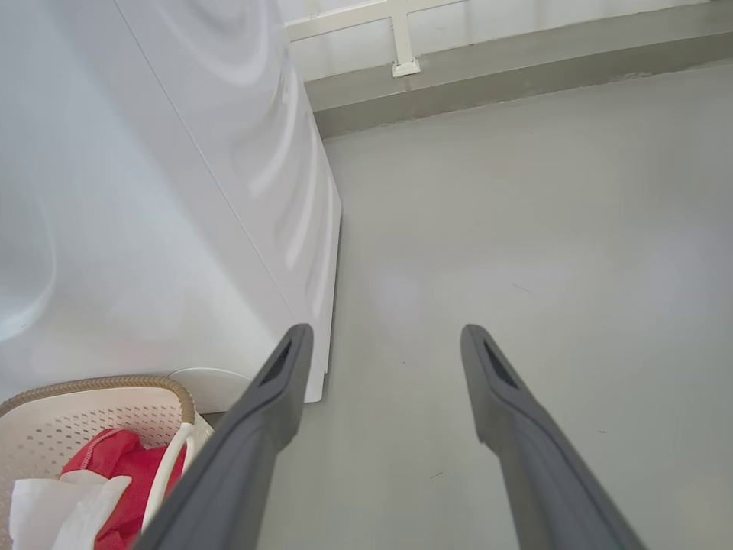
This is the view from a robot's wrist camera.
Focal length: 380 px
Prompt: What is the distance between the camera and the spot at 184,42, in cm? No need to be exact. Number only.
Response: 24

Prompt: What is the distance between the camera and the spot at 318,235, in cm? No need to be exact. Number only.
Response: 48

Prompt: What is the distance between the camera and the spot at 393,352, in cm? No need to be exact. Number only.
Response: 44

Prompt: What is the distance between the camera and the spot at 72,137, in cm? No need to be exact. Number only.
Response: 19

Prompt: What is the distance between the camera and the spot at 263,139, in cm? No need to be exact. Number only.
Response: 35

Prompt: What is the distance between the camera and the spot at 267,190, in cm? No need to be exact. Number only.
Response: 34

